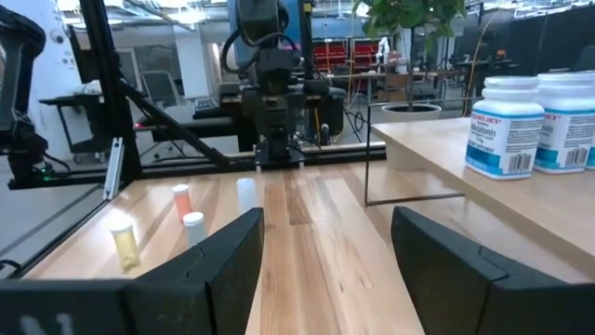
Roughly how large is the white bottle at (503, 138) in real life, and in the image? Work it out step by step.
Real span ≈ 8.5 cm
Edge pixels: (498, 178), (513, 76)
Span in pixels = √((513 − 498)² + (178 − 76)²) = 103 px
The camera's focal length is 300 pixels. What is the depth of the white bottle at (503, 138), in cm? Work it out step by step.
Depth = focal length × real span ÷ span in pixels = 300 × 8.5 ÷ 103 = 24.8 cm
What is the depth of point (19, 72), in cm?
70.5
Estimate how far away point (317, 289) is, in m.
0.35
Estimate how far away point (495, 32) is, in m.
3.52
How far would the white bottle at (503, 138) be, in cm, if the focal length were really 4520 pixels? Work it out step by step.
Depth = focal length × real span ÷ span in pixels = 4520 × 8.5 ÷ 103 = 373.0 cm
